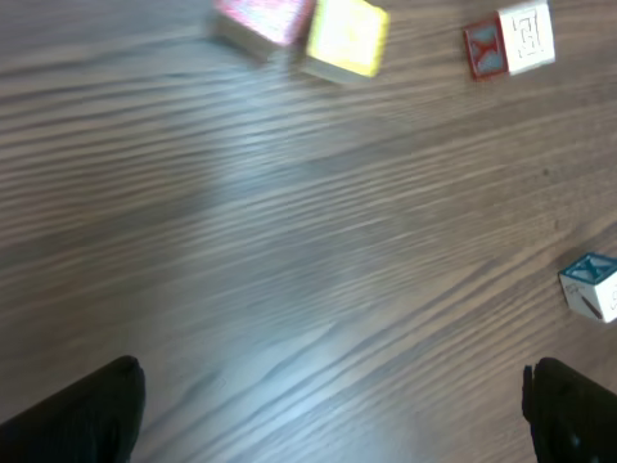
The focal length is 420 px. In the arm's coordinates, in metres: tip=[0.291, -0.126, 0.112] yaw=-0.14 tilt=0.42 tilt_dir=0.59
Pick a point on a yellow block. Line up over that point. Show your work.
Yellow block: at (350, 23)
Spot straight below the gripper: (250, 255)
Error right in the picture ≈ 0.042 m
Error up in the picture ≈ 0.106 m
Picture right, in the arm's axes = (cos(yaw), sin(yaw)) = (cos(-0.14), sin(-0.14)) = (0.990, -0.140)
Picture up, in the arm's axes = (-sin(yaw), cos(yaw)) = (0.140, 0.990)
Move = error right × picture right + error up × picture up = 0.042 × (0.990, -0.140) + 0.106 × (0.140, 0.990) = (0.056, 0.099) m
Goal = tip + move = (0.291, -0.126) + (0.056, 0.099) = (0.347, -0.027) m
Distance to move = √(0.056² + 0.099²) = 0.114 m
Already lined up (within 0.02 m)? 0.114 ≥ 0.02, so no
